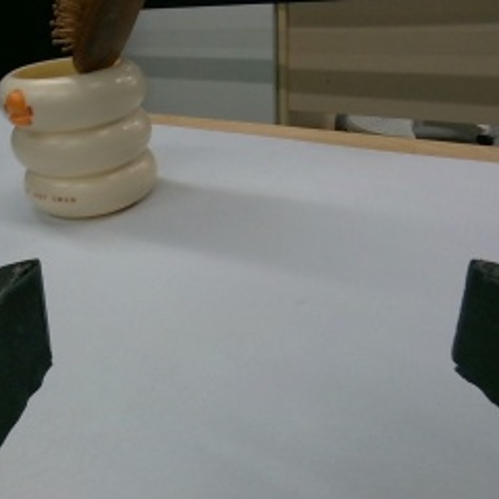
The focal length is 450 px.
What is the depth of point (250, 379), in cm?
19.3
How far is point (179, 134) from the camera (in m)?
0.48
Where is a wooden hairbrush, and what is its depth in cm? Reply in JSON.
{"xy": [92, 23], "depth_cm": 26.5}
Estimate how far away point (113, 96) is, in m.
0.30
